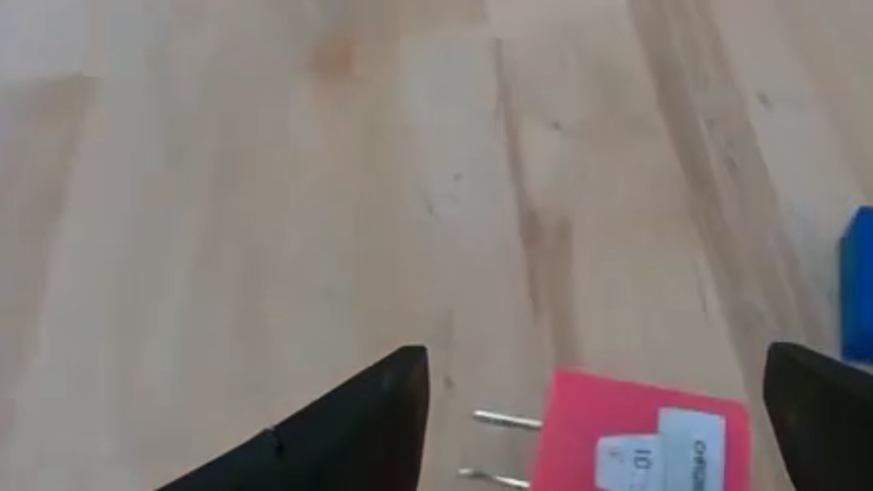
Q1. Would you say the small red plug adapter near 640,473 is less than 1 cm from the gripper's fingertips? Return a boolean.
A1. false

